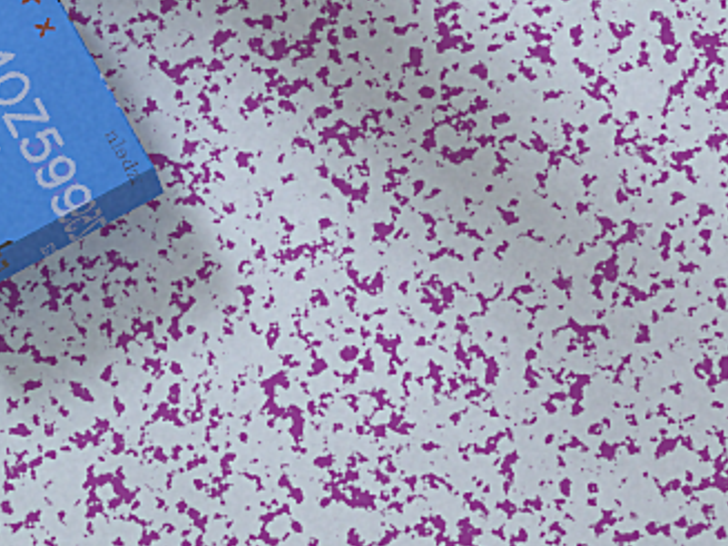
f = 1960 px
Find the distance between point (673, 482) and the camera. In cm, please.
60.2cm.
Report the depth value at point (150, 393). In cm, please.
61.0cm.
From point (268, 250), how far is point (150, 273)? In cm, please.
3.8cm.
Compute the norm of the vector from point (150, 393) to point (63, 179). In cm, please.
7.2cm.
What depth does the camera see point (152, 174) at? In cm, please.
60.3cm.
